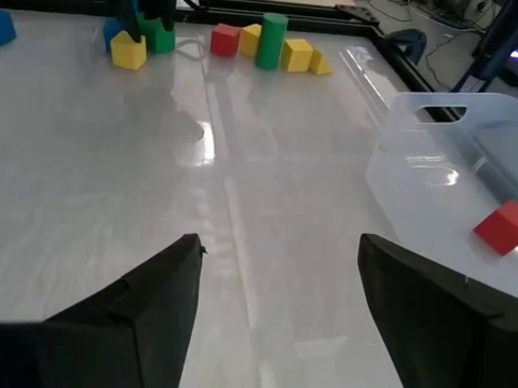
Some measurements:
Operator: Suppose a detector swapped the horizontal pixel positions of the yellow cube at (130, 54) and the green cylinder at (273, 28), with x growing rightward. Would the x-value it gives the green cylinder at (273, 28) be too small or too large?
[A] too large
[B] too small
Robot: [B]
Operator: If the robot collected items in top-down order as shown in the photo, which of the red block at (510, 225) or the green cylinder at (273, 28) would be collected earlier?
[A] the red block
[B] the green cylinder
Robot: [B]
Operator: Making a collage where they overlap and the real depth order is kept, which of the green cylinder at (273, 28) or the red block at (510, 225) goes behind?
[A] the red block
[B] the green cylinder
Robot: [B]
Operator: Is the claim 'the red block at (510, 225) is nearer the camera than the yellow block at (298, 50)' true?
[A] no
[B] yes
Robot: [B]
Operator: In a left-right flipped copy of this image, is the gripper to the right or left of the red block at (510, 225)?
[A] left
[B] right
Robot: [B]
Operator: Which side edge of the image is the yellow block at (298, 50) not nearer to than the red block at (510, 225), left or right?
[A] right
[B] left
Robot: [A]
